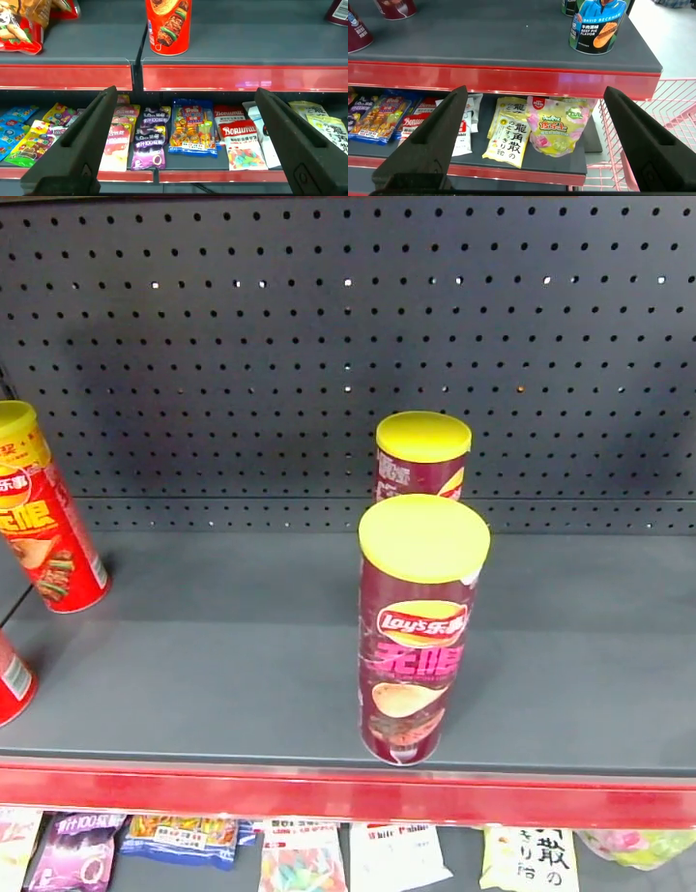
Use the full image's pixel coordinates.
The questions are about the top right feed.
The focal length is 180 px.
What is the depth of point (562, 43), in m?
0.278
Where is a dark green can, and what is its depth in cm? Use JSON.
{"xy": [598, 24], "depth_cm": 22.5}
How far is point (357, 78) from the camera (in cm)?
27.6
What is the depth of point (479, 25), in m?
0.332
